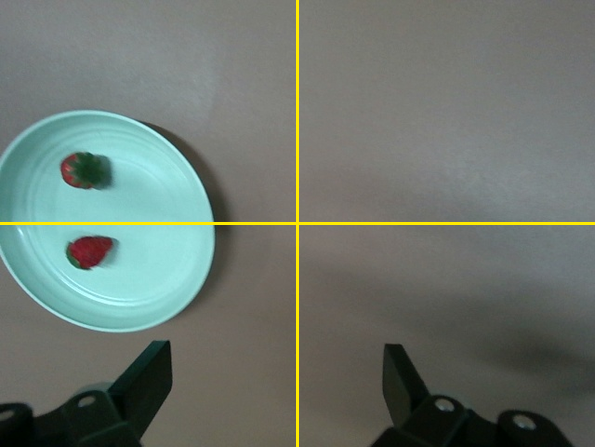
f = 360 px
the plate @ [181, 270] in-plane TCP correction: 4 inches left, 0 inches up
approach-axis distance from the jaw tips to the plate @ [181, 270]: 7 inches
